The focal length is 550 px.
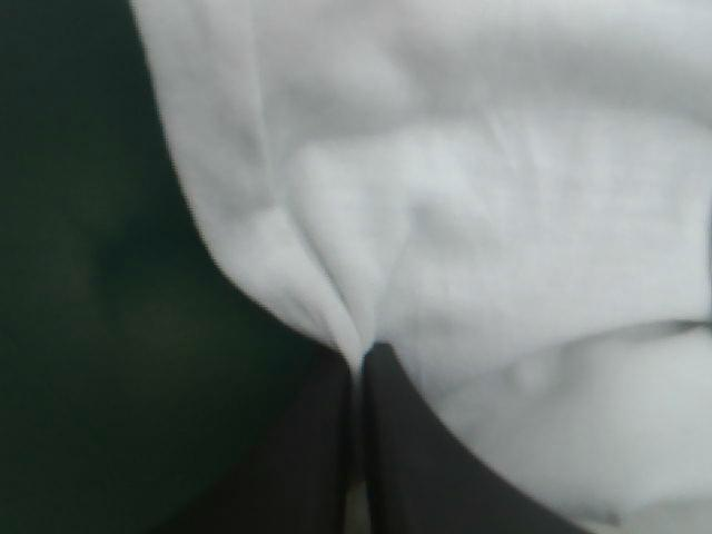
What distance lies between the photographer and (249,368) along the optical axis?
0.373 ft

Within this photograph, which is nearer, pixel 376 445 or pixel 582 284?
pixel 376 445

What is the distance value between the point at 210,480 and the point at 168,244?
54mm

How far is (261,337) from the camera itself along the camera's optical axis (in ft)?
0.368

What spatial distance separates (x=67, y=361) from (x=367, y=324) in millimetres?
61

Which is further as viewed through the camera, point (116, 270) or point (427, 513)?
point (116, 270)

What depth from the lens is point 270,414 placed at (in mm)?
117

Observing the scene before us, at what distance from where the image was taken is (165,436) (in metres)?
0.118

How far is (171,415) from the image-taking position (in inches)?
4.56

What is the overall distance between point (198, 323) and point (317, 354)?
0.081 ft

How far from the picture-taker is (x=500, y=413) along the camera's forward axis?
5.16 inches

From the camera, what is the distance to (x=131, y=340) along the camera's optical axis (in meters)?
0.110

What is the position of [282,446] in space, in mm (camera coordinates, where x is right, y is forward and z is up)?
(-10, 78, -29)

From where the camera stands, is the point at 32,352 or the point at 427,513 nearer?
the point at 427,513

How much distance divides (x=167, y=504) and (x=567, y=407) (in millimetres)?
94

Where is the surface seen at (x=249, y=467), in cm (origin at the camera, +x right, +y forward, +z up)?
(-1.3, 7.3, -3.0)

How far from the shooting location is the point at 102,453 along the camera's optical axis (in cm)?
11.8

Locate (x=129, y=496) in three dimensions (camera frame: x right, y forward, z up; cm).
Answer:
(-4.9, 12.2, -5.7)

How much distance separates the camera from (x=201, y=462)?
0.120m

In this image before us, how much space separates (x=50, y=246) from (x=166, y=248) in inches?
0.82

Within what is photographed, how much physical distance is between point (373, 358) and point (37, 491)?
8.0cm
